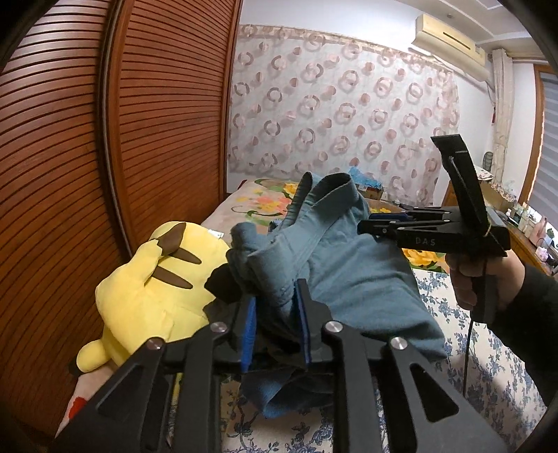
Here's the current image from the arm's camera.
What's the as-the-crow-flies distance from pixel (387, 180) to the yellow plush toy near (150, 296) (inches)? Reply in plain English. Somewhere around 82.6 inches.
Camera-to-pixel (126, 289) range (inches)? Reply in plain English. About 11.4 inches from the camera.
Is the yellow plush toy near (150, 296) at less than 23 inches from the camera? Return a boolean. True
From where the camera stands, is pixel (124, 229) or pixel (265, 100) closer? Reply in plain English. It looks like pixel (124, 229) is nearer.
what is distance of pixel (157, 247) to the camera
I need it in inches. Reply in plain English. About 14.9 inches.
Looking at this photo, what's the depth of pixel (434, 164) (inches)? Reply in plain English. 63.4 inches, roughly.
